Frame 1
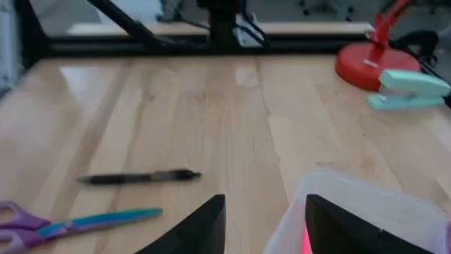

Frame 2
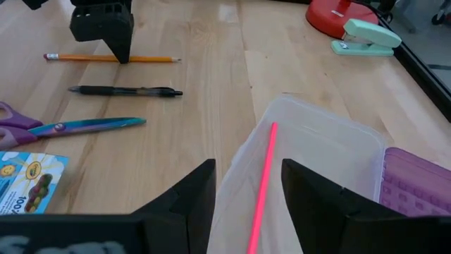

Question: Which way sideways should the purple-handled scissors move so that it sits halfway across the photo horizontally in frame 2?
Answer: right

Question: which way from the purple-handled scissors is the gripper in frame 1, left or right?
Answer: right

